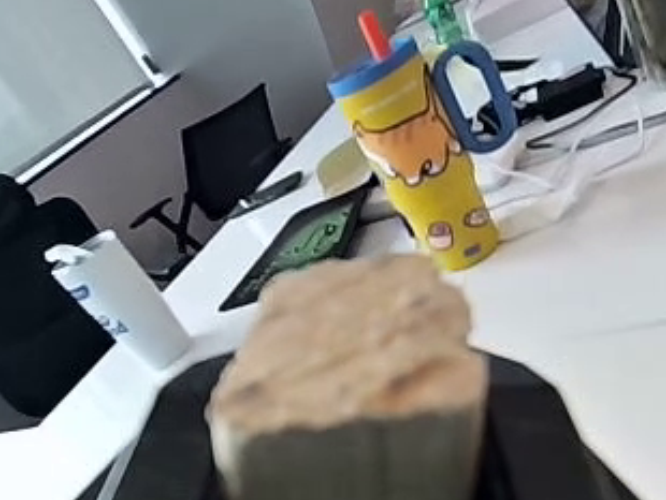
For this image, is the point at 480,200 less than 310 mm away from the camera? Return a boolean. false
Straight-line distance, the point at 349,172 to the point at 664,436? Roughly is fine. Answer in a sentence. It's about 753 mm.
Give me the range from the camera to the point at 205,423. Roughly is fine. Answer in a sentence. The point at 205,423 sits about 69 mm away.
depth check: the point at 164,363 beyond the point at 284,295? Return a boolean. true
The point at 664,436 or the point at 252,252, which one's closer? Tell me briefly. Closer: the point at 664,436
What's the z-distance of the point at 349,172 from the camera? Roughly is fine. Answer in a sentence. It's 1044 mm away.
